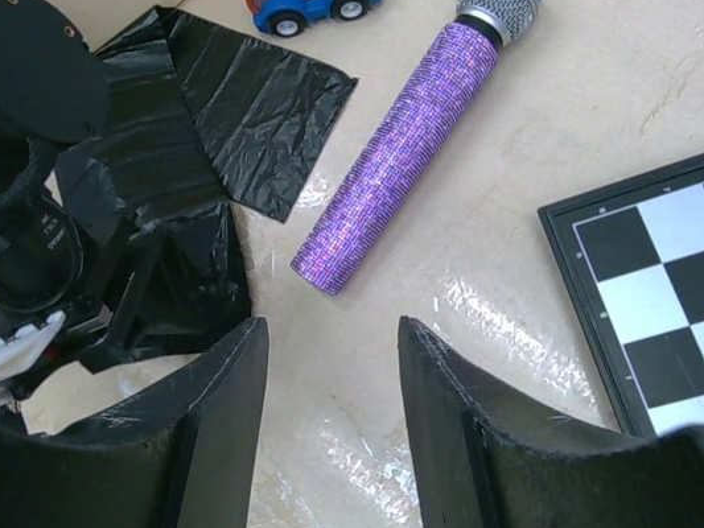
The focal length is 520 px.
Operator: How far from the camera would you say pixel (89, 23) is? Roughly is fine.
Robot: 38 centimetres
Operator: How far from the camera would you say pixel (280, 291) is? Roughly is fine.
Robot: 36 centimetres
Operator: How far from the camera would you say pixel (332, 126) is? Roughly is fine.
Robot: 37 centimetres
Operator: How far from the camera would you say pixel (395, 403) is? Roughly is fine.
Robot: 33 centimetres
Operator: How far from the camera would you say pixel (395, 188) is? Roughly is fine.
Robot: 32 centimetres
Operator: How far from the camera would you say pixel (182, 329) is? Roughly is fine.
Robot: 32 centimetres
